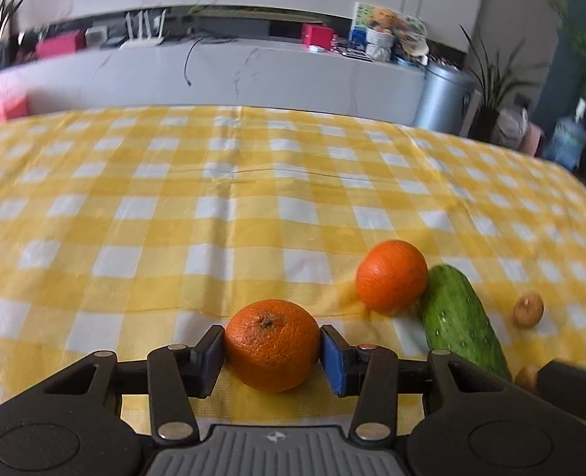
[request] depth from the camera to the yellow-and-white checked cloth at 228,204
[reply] 25.1 cm
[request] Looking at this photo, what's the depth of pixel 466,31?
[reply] 151.7 cm
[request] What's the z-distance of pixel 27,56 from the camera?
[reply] 121.8 cm
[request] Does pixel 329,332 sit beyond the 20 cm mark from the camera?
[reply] no
